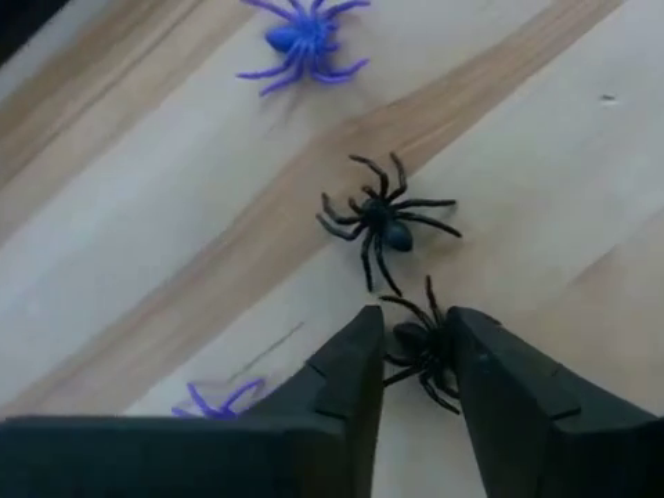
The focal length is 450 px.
How far apart are the fingertips and the spiky black spider located at x=423, y=350?
Answer:
Looks like 0.6 inches.
